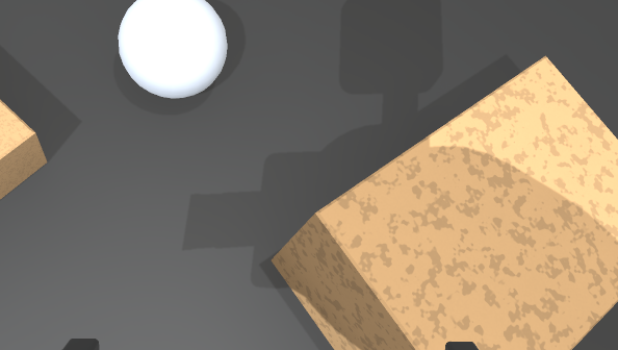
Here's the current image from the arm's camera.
**Which is closer to the camera if you compare the spot at column 541, row 105 and the box located at column 480, row 248?**
The box located at column 480, row 248 is closer.

**Tell me how far into the scene the ball located at column 172, row 43 sits, measured from the camera.**
205 mm or so.

**Guess how far the spot at column 593, row 166 is from the lens.**
The depth is 204 mm.

**How far does the spot at column 606, row 280 lie from the point of view of this shot?**
The spot at column 606, row 280 sits about 188 mm away.

**camera to the spot at column 304, row 149 longer than camera to the spot at column 569, row 271? True or false?**
true

